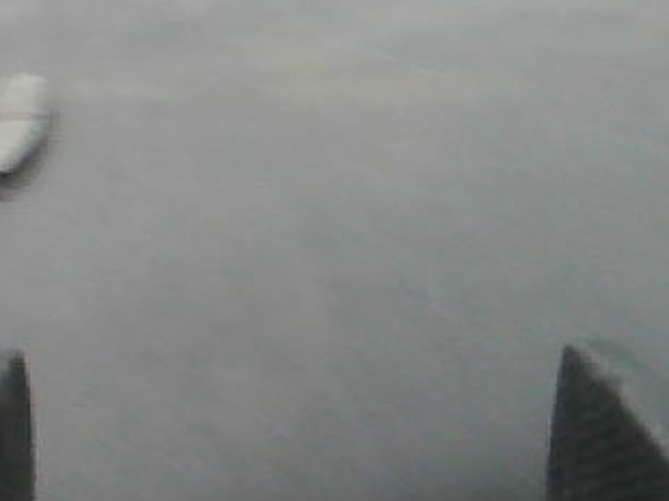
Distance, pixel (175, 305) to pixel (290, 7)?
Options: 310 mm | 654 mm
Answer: 310 mm
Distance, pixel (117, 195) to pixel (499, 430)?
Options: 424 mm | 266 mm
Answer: 266 mm
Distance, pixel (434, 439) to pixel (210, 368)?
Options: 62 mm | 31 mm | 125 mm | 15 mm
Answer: 125 mm
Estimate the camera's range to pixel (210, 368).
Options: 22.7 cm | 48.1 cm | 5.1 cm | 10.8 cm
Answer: 48.1 cm
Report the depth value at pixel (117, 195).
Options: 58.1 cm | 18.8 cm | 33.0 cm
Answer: 58.1 cm
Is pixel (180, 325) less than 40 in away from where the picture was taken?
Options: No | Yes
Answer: Yes
